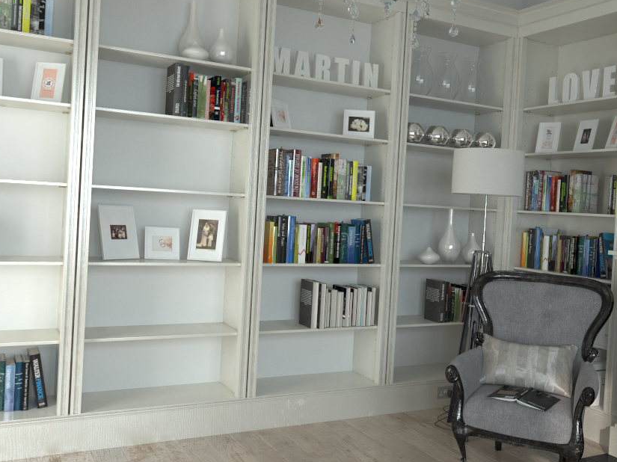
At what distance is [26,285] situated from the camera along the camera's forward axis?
3.72 metres

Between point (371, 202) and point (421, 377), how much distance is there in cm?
128

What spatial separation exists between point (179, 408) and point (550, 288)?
2202mm

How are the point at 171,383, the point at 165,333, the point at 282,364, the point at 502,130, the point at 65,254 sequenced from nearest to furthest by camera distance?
the point at 65,254
the point at 165,333
the point at 171,383
the point at 282,364
the point at 502,130

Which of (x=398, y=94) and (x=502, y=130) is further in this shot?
(x=502, y=130)

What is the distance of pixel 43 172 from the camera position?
147 inches

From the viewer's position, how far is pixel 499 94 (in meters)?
4.80

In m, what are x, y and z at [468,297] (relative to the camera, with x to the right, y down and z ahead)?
(1.00, 0.41, 4.11)

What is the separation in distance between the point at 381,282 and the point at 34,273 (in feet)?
6.82

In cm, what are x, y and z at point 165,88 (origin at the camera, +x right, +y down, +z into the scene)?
(-85, -85, 399)

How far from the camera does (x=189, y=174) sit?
4.09 m

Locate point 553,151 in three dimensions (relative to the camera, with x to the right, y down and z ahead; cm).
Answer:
(171, -56, 455)

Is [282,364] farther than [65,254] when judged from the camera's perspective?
Yes

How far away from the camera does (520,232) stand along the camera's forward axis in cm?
478

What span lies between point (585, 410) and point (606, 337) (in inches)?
18.8

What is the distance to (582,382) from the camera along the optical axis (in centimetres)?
323

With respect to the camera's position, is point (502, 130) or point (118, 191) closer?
point (118, 191)

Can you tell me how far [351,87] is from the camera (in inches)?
166

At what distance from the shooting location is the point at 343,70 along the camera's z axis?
14.0ft

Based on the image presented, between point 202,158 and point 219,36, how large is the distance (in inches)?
29.3

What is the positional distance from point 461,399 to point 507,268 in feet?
5.22

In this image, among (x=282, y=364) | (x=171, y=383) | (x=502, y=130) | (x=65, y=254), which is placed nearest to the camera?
(x=65, y=254)

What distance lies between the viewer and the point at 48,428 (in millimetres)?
3449
